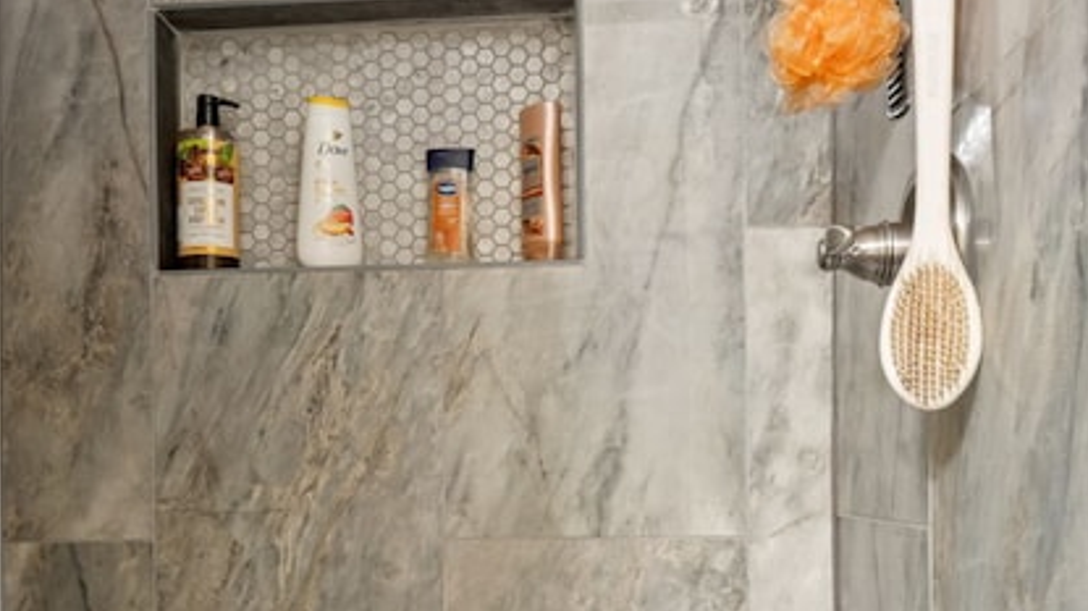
**Longest side of the conditioner bottle at (x=326, y=187) — how long? Reply in plain English.**
In the real world, the longest dimension of the conditioner bottle at (x=326, y=187) is about 0.20 metres.

**Now determine: the orange shower loofah or the conditioner bottle at (x=326, y=187), which is farther from the camera? Reply in plain English.**
Of the two, the orange shower loofah and the conditioner bottle at (x=326, y=187), the farther is the conditioner bottle.

**Could you tell me the width of the shampoo bottle at (x=208, y=187)? Reply in plain English.**
The true width of the shampoo bottle at (x=208, y=187) is 0.07 metres.

